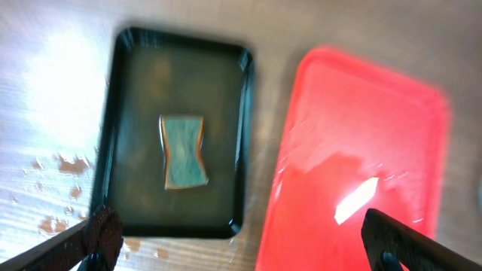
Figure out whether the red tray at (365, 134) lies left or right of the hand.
The answer is right.

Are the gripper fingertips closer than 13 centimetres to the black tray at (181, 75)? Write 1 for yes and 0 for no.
0

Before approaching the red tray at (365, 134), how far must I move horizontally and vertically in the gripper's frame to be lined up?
Move 20.9 centimetres right and 10.7 centimetres down.

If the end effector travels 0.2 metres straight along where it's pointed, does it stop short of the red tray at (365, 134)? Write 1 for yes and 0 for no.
1

